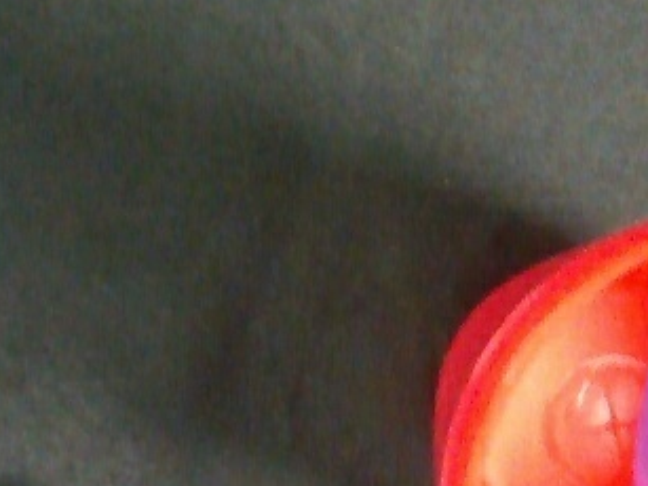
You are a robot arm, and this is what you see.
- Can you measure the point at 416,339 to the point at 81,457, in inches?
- 3 in.
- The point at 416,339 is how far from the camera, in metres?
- 0.25 m.
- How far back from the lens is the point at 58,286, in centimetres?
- 24 cm.
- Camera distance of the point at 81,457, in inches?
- 10 in.
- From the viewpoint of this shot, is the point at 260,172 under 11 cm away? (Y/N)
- N.
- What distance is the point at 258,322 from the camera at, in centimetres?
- 24 cm.
